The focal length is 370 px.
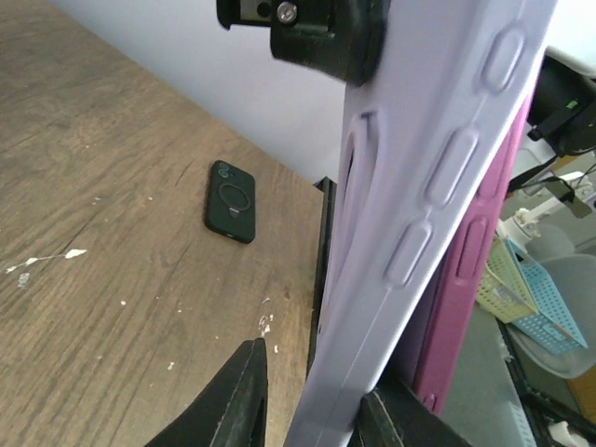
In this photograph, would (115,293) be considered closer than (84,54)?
Yes

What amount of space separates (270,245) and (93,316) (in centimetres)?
27.0

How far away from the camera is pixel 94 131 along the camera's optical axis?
0.481 metres

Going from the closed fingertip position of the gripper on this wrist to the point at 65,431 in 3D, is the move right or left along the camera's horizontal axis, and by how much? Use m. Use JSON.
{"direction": "left", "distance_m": 0.178}

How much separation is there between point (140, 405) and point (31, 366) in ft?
0.297

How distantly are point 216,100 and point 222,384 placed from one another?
731 millimetres

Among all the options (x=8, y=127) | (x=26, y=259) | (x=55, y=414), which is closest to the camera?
(x=55, y=414)

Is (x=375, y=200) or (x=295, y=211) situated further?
(x=295, y=211)

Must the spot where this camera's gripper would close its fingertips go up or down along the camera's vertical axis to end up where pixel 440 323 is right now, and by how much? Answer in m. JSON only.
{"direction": "up", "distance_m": 0.017}

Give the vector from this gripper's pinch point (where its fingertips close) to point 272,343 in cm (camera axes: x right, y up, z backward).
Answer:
(-3.6, -10.7, -34.9)

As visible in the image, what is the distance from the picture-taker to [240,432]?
6.9 cm

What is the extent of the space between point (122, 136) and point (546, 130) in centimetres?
51.8

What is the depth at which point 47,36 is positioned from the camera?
54.5 cm

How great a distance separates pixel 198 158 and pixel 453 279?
566 mm

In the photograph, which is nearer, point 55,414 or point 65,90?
point 55,414

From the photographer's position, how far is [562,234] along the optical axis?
150.2 centimetres

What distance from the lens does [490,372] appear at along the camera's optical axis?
2.337ft

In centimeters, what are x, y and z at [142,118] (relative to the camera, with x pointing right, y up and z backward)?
(-24.6, 16.6, -55.8)

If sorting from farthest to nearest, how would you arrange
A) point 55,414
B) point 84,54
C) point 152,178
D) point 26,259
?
1. point 84,54
2. point 152,178
3. point 26,259
4. point 55,414

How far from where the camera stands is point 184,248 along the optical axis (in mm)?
452

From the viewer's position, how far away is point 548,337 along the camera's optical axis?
946mm

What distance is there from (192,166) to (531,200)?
52.40 inches

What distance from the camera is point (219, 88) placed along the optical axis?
0.712m

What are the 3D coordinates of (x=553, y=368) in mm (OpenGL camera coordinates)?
(668, -375, -956)

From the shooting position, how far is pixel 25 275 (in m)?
0.322

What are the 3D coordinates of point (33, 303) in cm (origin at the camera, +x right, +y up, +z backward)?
(-23.3, -6.6, -31.2)

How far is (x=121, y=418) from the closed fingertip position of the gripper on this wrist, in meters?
0.281
